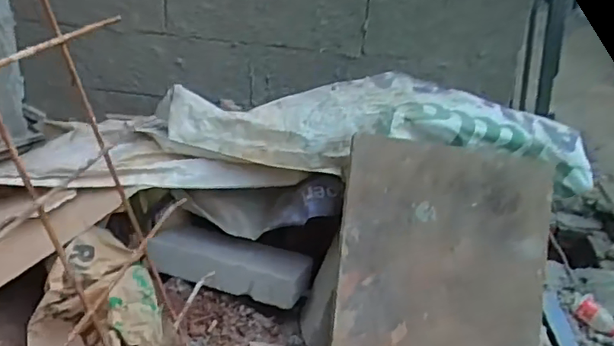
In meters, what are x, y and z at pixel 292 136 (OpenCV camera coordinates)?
(-0.027, -0.070, 1.061)

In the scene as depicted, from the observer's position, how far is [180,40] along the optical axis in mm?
1606

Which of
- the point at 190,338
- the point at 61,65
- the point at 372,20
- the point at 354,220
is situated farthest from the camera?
the point at 61,65

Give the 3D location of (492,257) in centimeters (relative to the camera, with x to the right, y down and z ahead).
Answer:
(36.8, 16.8, 108.4)

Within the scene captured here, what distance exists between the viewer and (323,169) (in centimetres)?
109.5

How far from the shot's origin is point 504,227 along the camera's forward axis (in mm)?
1091

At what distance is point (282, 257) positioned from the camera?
1.154 m

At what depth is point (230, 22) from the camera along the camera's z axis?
1.571 m

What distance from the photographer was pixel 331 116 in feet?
3.531

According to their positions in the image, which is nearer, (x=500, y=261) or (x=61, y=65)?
(x=500, y=261)

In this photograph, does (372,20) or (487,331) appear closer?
(487,331)

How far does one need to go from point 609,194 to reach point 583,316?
2.288ft

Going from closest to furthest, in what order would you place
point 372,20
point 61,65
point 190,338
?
1. point 190,338
2. point 372,20
3. point 61,65

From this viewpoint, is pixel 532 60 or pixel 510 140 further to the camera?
pixel 532 60

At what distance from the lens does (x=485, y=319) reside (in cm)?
107.4

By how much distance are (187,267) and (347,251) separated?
1.284 feet

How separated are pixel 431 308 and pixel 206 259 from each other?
48.4cm

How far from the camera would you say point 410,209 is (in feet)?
3.363

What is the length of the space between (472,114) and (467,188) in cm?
14.7

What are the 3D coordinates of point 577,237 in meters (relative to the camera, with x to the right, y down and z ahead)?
(1.005, 0.240, 2.033)

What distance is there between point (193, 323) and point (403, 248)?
0.462m

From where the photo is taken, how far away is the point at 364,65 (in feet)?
5.161

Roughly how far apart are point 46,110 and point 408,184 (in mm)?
1271
